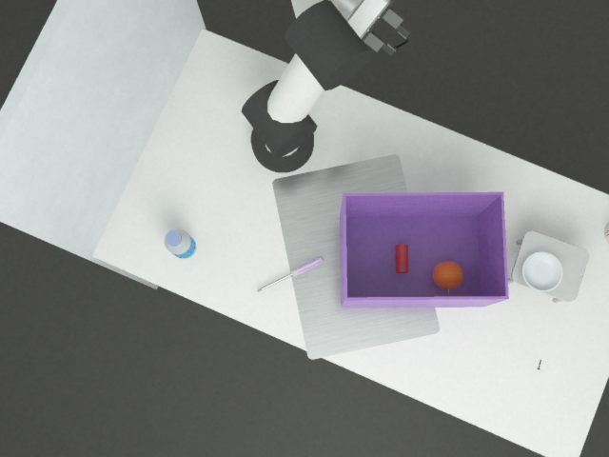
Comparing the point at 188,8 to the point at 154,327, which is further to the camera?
the point at 154,327

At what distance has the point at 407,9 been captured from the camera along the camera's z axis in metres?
2.486

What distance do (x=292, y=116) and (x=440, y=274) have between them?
1.468ft

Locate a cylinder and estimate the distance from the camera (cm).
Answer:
[402, 258], 161.9 cm

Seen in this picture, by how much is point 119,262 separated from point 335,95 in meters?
0.595

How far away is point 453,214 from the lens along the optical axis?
64.70 inches

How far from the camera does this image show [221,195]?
1679mm

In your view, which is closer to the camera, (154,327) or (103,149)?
(103,149)

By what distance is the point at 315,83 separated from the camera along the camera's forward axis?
4.489ft

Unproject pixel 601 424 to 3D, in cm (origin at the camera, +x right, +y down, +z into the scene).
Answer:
(87.0, 57.2, 226.2)

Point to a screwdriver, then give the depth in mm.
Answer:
(297, 270), 1633 mm

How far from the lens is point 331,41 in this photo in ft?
4.226

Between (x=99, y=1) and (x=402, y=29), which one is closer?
(x=99, y=1)

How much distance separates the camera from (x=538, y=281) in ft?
5.043

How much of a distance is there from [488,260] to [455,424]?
2.890 feet

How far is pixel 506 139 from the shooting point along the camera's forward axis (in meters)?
2.410

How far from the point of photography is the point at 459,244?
5.412 feet

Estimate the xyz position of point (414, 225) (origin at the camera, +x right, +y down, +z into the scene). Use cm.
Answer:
(23.6, -0.7, 165.8)

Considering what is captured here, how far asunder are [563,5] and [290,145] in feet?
4.603
